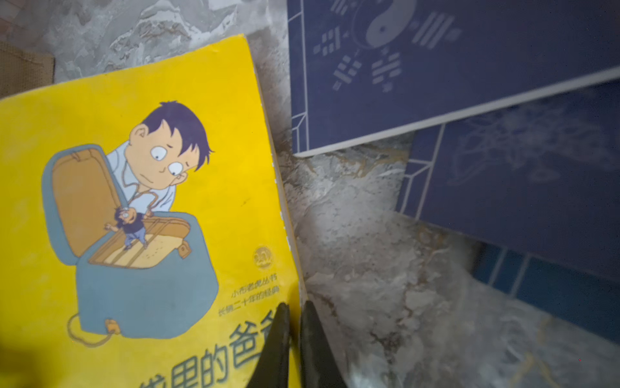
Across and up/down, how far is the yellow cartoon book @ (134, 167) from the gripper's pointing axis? left: 3.5in, up: 1.8in
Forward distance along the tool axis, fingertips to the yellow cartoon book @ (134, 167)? 1.8in
